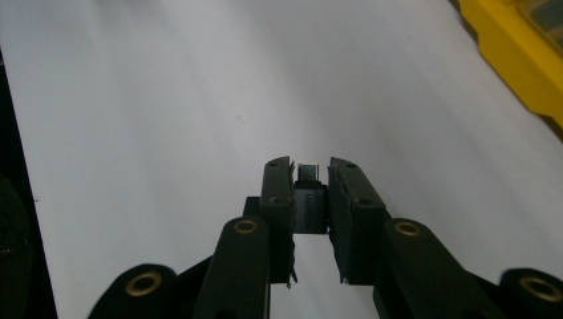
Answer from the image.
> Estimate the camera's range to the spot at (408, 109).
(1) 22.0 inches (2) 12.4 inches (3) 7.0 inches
3
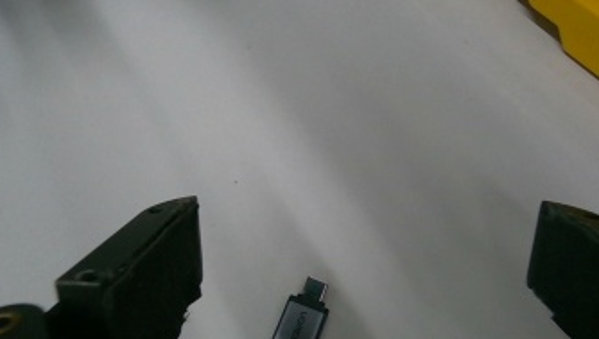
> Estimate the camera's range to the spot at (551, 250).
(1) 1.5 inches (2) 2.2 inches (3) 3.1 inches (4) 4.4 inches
3
